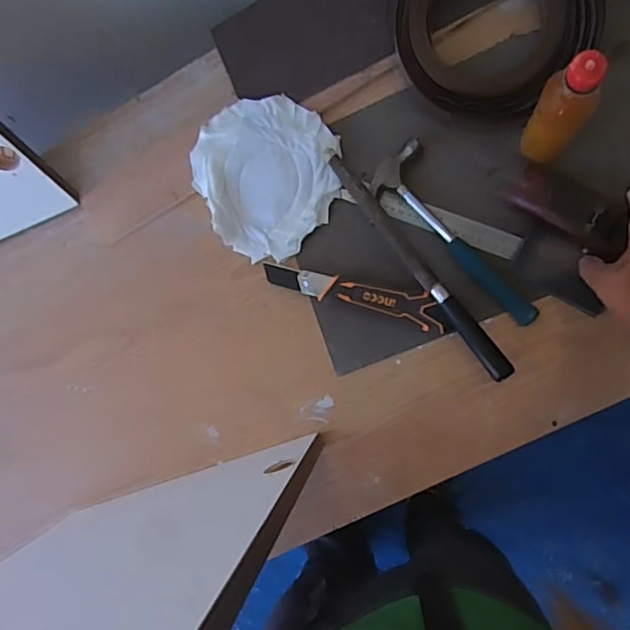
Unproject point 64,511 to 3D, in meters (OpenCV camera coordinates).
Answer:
(-0.319, 0.253, 0.687)

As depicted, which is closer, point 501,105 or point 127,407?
point 501,105

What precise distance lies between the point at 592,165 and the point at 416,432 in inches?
14.47

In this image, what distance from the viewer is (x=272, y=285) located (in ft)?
2.195

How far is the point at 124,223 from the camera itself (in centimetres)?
71.6

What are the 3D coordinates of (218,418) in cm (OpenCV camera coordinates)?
(-12.0, 13.2, 67.7)

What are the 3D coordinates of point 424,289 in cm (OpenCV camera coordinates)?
(12.4, -2.7, 61.0)

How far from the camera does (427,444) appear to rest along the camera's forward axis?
62.5cm

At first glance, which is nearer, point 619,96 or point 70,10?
point 619,96

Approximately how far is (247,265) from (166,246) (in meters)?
0.109

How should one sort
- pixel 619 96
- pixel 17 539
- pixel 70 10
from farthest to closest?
1. pixel 70 10
2. pixel 17 539
3. pixel 619 96

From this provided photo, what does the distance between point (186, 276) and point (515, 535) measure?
0.903 m

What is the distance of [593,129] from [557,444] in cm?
76.0

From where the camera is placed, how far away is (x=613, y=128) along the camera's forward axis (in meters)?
0.616

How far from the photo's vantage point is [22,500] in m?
0.694

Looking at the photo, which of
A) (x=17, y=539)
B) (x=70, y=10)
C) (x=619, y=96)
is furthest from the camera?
(x=70, y=10)

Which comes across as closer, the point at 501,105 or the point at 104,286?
the point at 501,105

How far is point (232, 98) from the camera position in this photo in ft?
2.282

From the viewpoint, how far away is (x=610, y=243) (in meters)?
0.578

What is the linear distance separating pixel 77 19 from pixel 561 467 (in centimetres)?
118.3

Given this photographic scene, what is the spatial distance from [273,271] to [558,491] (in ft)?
2.857

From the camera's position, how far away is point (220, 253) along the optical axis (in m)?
0.685

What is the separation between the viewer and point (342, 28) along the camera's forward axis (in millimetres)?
677
